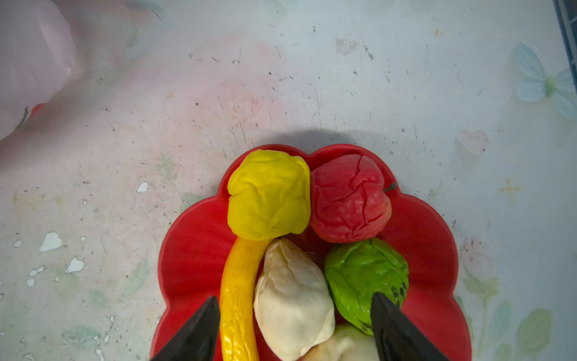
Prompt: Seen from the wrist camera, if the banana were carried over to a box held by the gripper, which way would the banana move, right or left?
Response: Right.

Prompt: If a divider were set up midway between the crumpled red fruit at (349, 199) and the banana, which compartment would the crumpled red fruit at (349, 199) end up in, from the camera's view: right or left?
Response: Right.

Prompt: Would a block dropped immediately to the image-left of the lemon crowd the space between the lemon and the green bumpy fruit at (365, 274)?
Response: No.

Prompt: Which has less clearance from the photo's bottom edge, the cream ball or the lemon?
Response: The cream ball.

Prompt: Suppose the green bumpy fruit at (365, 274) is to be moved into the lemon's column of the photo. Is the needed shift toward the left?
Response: Yes.

